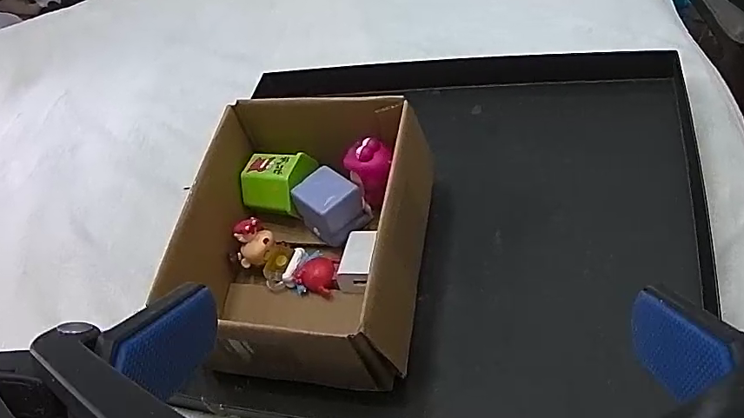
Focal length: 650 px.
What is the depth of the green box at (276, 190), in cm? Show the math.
Real size ≈ 4.7 cm
Edges: (274, 212), (281, 154)
Apparent size = sqrt((281 - 274)^2 + (212 - 154)^2) = 58 px
Depth = focal length * real size / apparent size = 650 * 4.7 / 58 = 52.7 cm
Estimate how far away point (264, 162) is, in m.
0.52
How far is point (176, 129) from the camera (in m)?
0.67
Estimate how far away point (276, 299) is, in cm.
47.4
